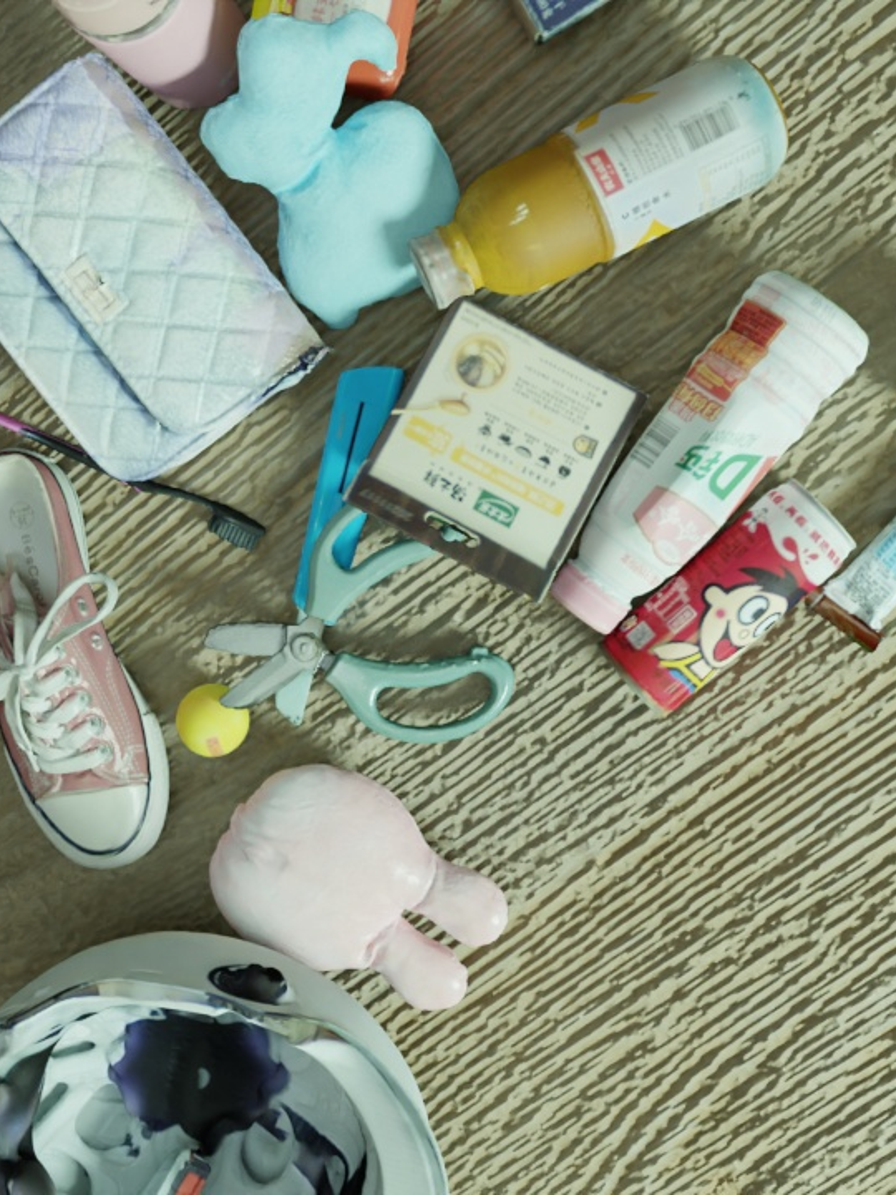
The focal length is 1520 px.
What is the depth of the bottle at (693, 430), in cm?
77.6
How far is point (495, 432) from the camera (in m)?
0.76
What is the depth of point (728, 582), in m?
0.76
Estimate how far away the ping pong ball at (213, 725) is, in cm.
84.0
